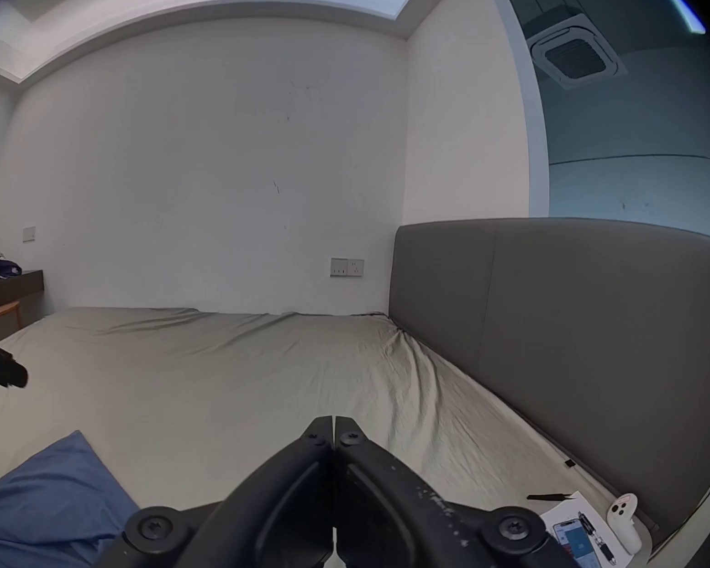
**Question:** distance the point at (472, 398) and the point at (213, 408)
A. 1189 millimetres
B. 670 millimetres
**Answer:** B

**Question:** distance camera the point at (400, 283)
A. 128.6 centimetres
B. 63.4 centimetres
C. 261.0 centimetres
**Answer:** A

